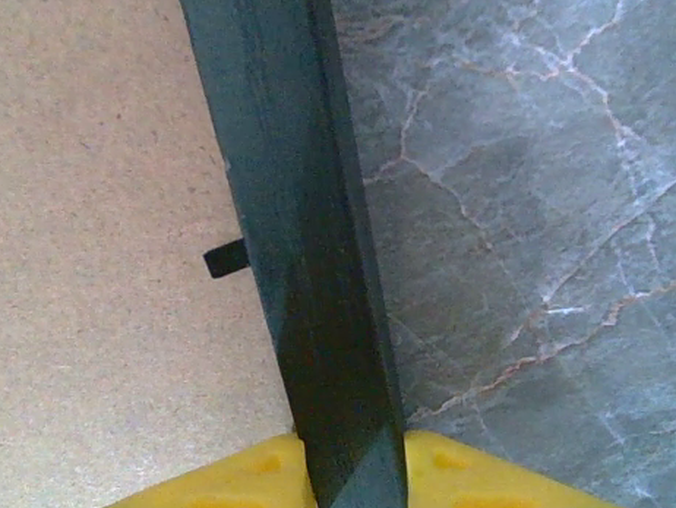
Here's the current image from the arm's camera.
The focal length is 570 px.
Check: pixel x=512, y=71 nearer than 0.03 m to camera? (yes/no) no
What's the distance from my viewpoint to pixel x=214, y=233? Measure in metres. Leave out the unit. 0.090
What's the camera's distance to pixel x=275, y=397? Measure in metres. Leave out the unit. 0.102
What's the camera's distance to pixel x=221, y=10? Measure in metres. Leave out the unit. 0.068
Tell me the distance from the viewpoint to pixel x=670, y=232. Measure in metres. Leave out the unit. 0.083
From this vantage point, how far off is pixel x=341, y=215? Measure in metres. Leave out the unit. 0.073
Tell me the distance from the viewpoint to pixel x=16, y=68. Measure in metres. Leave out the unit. 0.082
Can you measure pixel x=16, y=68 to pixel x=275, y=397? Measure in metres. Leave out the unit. 0.066
